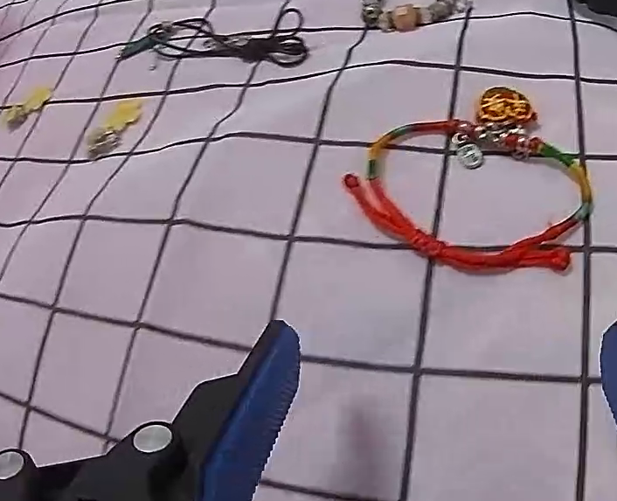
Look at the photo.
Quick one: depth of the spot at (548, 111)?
~175 mm

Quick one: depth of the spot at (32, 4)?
~362 mm

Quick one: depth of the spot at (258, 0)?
~266 mm

